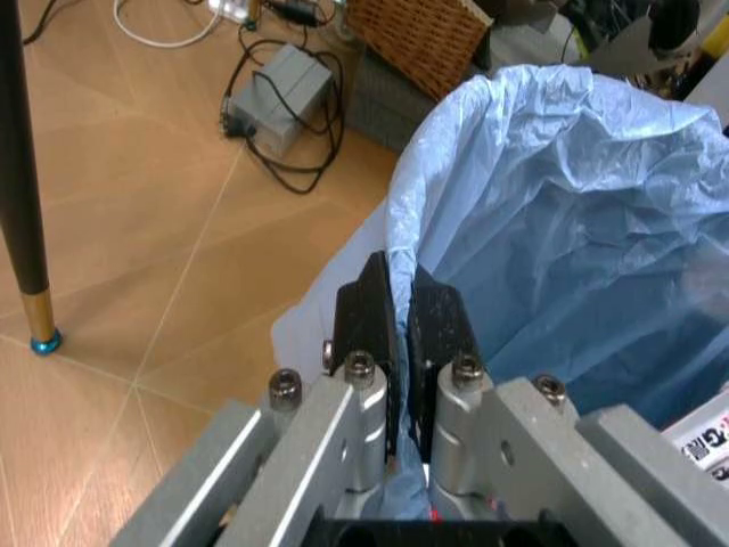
What's the depth to the spot at pixel (504, 115)? I need it in centimetres.

13.6

Which sits further from the lens, the spot at pixel (381, 133) or the spot at pixel (597, 357)?

spot at pixel (381, 133)

The spot at pixel (672, 213) — depth? I need it in centimetres.

16.4

Would the spot at pixel (450, 29) be farther from the viewpoint than the spot at pixel (713, 334)? Answer yes or no.

Yes

Are the camera and the spot at pixel (681, 309) separated by more than 40 centimeters? Answer yes or no.

No

